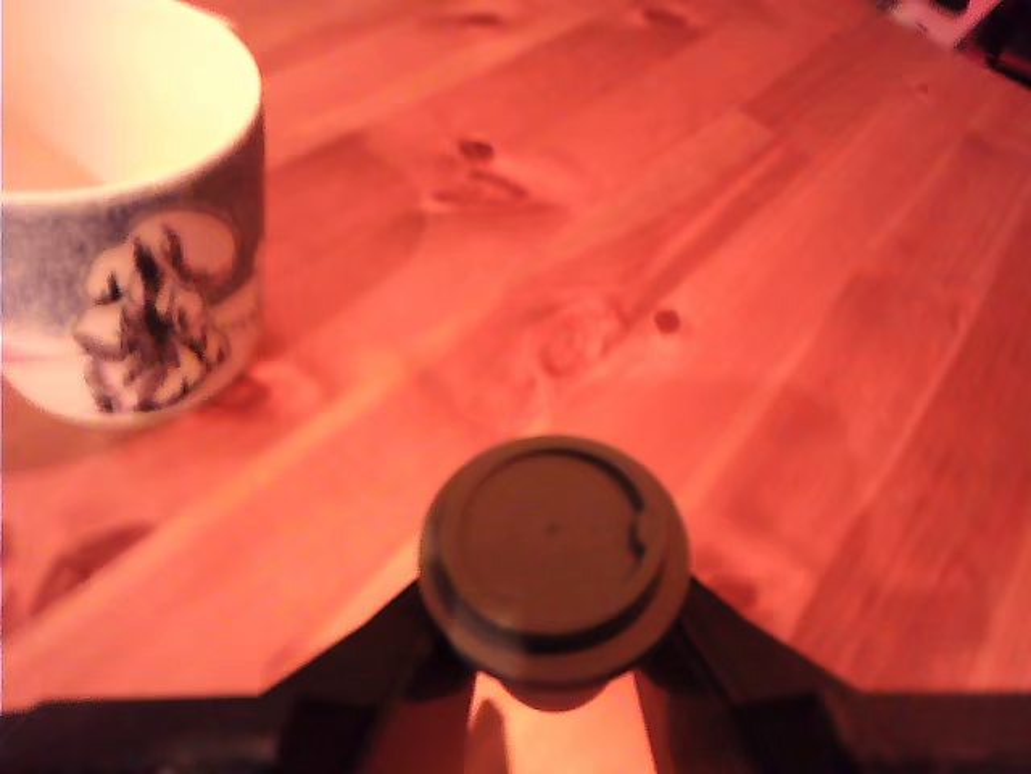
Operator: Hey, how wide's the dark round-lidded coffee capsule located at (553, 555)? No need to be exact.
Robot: 3 cm
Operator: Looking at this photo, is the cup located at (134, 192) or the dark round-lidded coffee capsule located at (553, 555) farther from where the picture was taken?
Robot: the cup
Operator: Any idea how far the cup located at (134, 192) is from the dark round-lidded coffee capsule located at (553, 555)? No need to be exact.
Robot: 11 cm
